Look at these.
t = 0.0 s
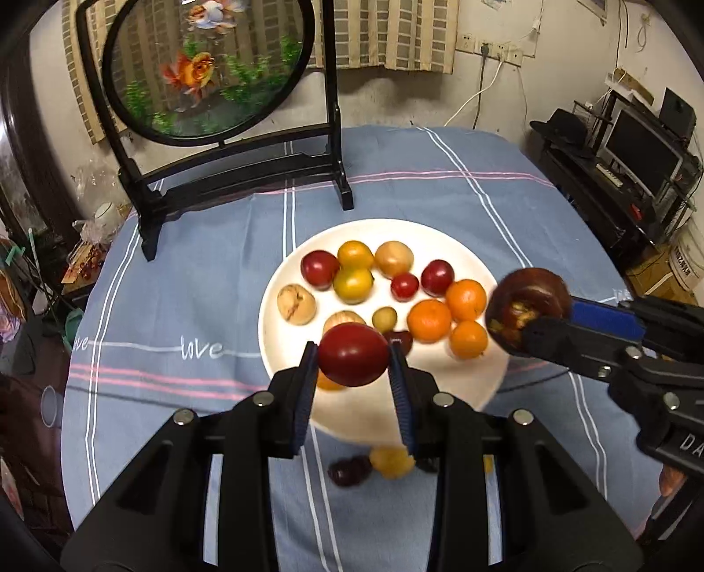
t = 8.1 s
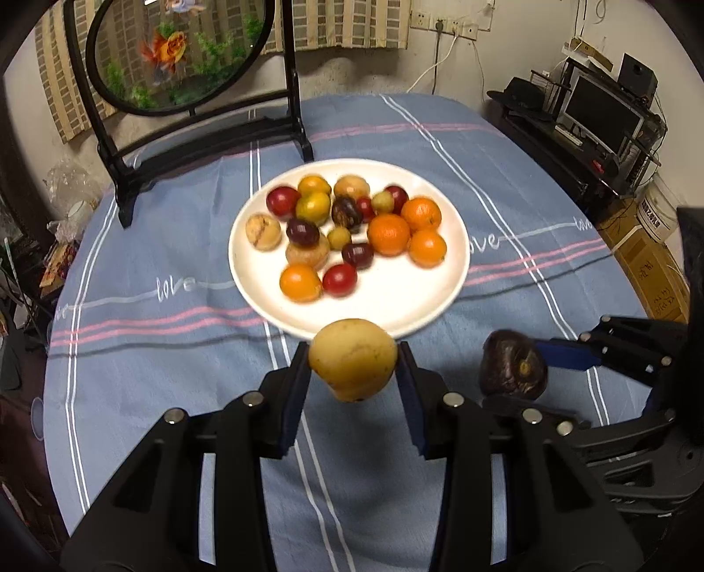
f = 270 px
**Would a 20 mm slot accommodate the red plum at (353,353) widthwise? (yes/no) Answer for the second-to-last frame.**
No.

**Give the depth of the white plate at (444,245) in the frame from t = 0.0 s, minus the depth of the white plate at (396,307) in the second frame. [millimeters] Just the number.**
58

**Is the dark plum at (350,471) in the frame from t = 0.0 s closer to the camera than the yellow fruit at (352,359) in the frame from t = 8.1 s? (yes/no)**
No.

